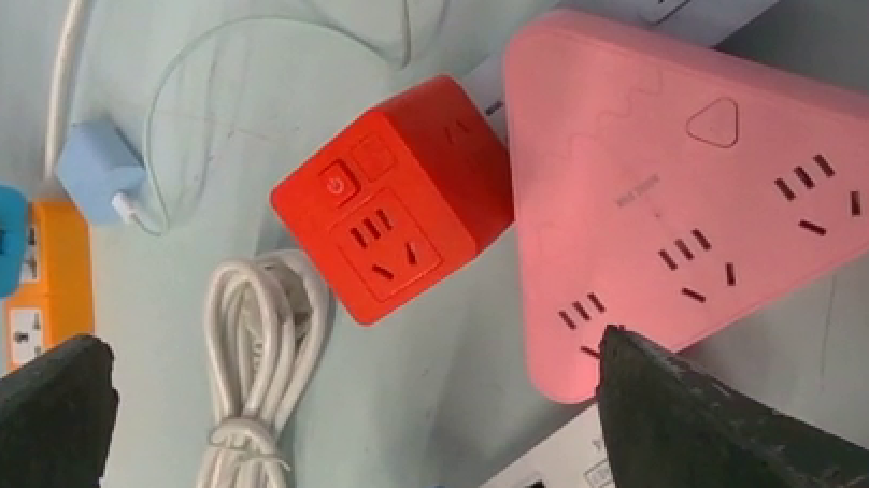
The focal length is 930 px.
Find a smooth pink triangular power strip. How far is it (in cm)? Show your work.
Location: (721, 173)
Edge pixels: (617, 24), (764, 303)
Span in the image = sqrt((764 - 617)**2 + (303 - 24)**2) = 315 px
Real span ~ 9.8 cm
Depth = focal length * real span / span in the image = 930 * 9.8 / 315 = 28.9 cm
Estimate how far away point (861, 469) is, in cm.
8.8
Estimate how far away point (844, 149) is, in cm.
26.2
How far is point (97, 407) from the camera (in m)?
0.14
